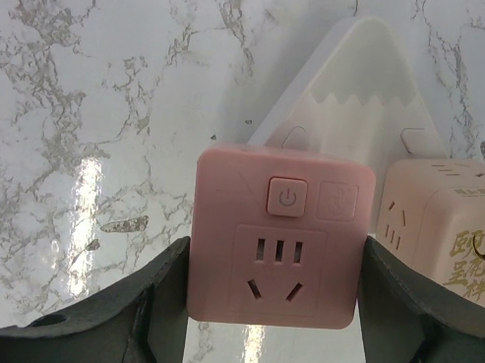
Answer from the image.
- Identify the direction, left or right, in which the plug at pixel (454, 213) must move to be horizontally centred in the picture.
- left
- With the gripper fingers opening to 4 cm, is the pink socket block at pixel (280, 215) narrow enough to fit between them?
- no
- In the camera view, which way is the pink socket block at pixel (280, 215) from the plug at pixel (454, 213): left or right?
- left
